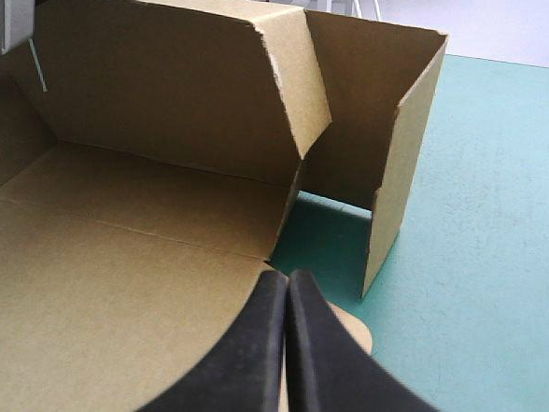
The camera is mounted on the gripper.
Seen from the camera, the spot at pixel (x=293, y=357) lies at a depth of 0.093 m.
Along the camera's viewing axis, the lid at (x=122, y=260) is 0.380 m out.
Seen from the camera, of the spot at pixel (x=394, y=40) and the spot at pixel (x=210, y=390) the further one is the spot at pixel (x=394, y=40).
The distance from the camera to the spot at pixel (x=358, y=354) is 0.082 m.
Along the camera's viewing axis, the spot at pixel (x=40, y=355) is 0.317 m out.
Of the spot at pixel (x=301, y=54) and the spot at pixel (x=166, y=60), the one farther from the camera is the spot at pixel (x=166, y=60).
